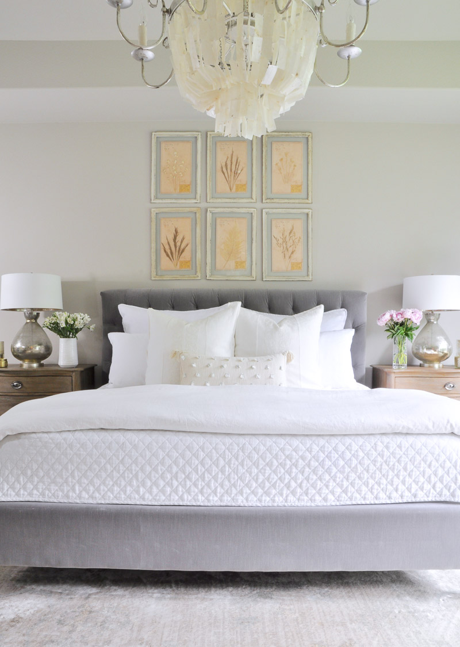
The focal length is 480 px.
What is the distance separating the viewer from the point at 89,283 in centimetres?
359

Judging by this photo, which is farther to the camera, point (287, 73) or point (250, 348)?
point (250, 348)

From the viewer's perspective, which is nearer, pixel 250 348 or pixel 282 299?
pixel 250 348

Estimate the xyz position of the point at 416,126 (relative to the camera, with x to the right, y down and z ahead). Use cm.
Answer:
(140, -148, 360)

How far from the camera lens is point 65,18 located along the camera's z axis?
2.83 meters

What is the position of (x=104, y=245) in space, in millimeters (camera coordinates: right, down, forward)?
(-942, -586, 3592)

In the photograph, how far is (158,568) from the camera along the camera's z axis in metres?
1.62

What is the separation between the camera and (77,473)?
1.66m

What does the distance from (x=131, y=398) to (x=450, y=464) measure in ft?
3.89

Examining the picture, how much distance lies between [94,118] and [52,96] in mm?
390

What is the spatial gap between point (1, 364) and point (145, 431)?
1989 millimetres

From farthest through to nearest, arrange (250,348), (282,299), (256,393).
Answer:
(282,299) > (250,348) > (256,393)

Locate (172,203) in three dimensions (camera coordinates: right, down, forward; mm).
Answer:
(-434, -899, 3600)

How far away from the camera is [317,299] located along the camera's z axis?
3.43m

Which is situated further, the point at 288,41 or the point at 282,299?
the point at 282,299

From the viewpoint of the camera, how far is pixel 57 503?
1652 millimetres

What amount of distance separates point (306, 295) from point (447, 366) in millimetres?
1194

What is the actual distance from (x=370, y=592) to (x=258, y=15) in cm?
198

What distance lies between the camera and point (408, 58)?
3070 millimetres

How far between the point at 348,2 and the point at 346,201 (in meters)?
1.28

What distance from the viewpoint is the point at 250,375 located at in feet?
7.77

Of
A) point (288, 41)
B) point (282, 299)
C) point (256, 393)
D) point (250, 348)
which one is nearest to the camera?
point (288, 41)

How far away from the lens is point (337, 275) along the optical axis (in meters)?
3.59
